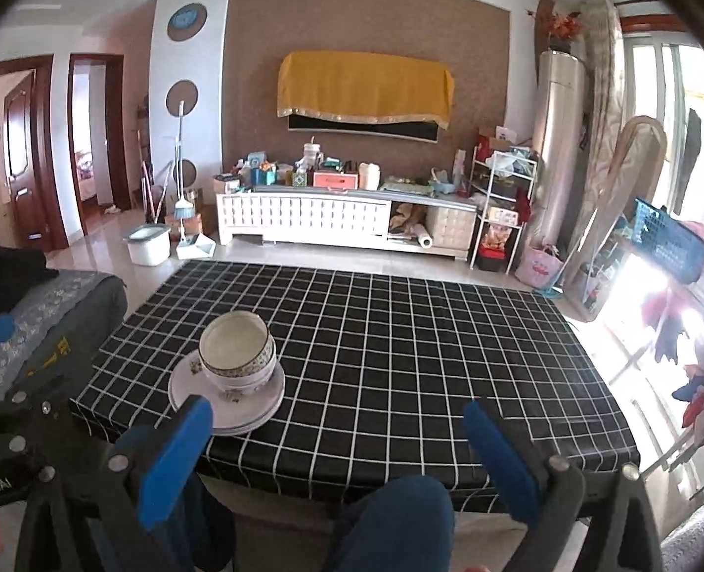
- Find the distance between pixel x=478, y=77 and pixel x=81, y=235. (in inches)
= 156.3
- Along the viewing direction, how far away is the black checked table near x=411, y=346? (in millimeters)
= 601
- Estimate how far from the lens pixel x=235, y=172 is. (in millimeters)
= 1953
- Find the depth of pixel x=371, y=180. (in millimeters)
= 1847
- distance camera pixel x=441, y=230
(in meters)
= 1.988
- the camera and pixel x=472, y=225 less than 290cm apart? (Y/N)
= Y
